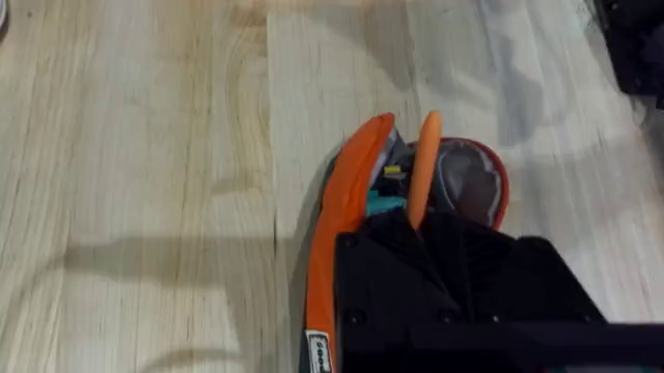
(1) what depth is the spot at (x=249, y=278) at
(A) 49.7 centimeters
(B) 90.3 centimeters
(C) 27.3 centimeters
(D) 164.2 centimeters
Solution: (C)
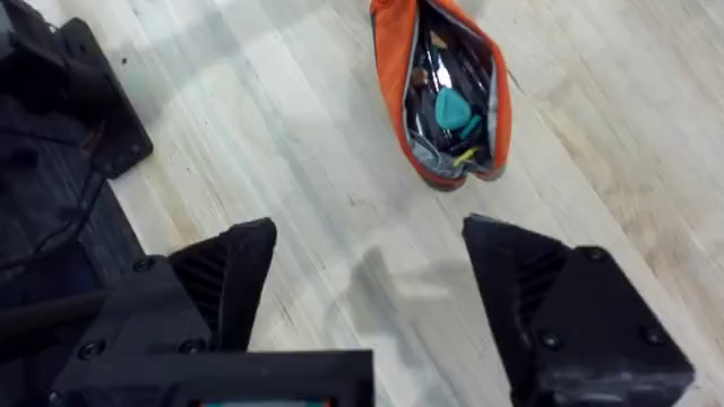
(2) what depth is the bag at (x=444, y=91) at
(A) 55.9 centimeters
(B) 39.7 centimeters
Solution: (B)
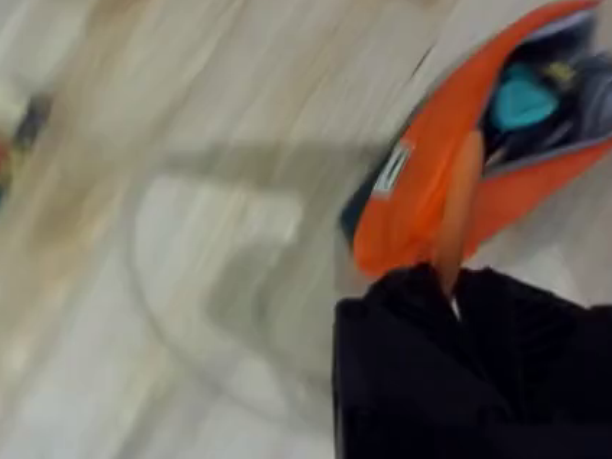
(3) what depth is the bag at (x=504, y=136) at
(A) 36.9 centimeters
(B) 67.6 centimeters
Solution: (A)
